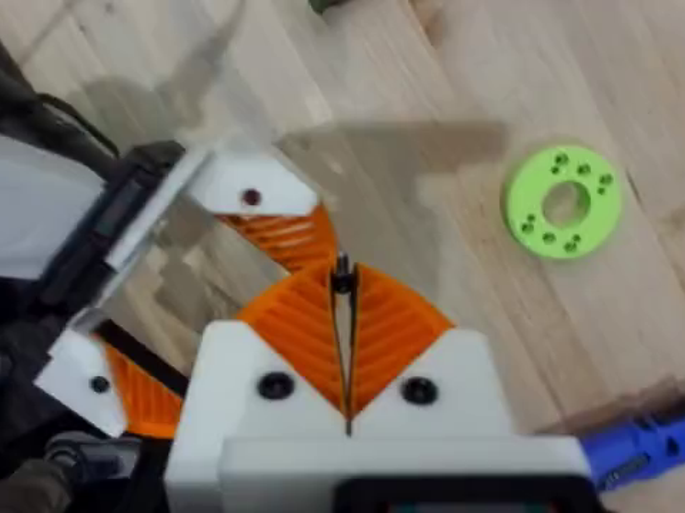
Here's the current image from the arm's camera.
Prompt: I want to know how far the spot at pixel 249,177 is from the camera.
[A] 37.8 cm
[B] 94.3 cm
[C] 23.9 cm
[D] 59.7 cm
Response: [C] 23.9 cm

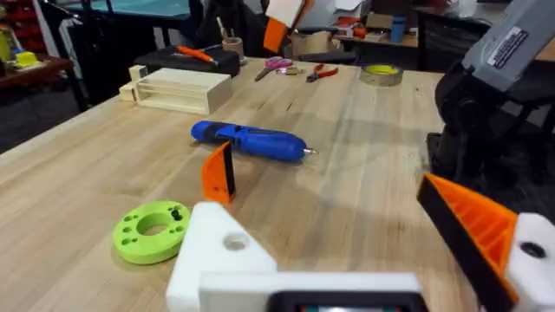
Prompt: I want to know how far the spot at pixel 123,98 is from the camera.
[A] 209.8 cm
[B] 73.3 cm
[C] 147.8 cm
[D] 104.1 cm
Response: [B] 73.3 cm

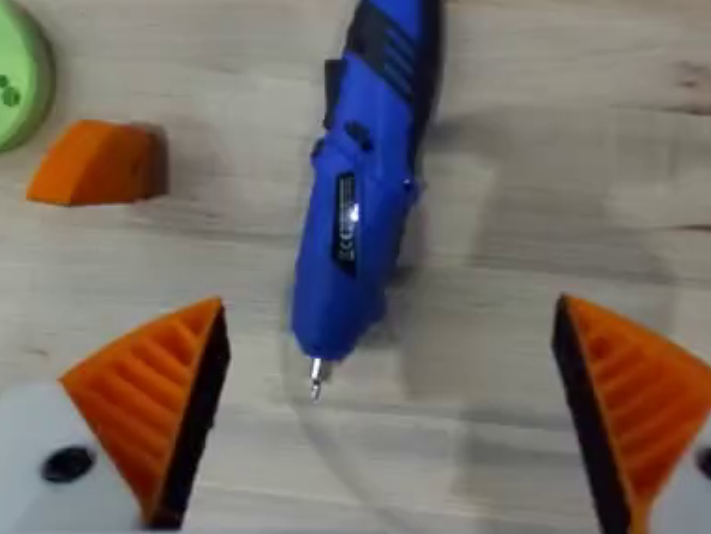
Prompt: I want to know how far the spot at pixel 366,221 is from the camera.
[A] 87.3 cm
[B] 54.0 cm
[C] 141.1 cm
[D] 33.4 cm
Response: [D] 33.4 cm

